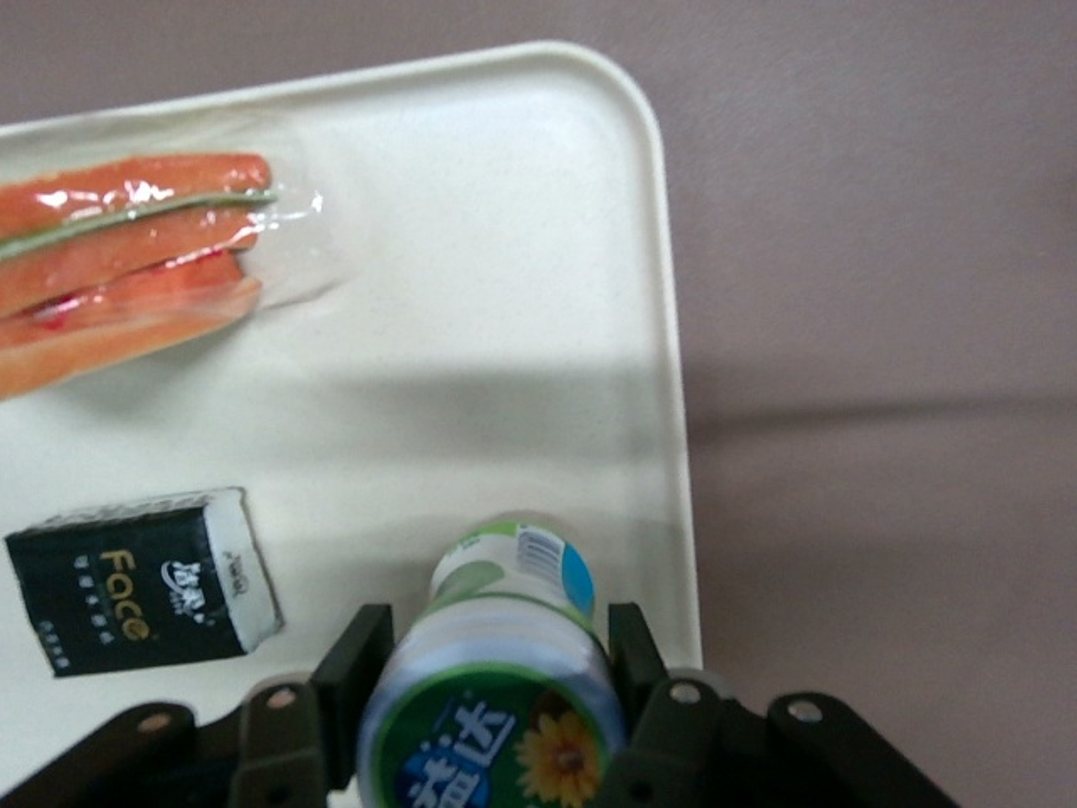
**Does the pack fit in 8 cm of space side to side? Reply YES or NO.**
YES.

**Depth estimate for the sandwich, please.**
Somewhere near 16.7 cm.

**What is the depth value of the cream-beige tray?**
About 20.4 cm.

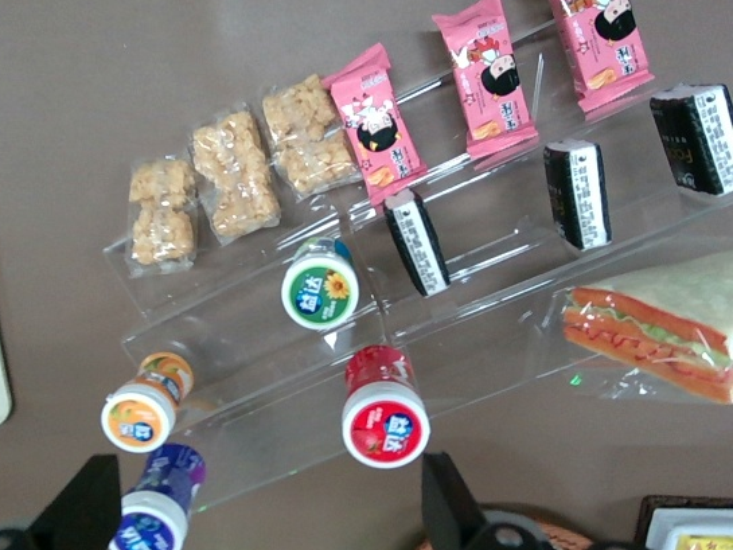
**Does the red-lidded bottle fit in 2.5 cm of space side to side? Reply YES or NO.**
NO.

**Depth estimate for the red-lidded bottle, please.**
Somewhere near 32.5 cm.

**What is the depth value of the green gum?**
About 37.0 cm.

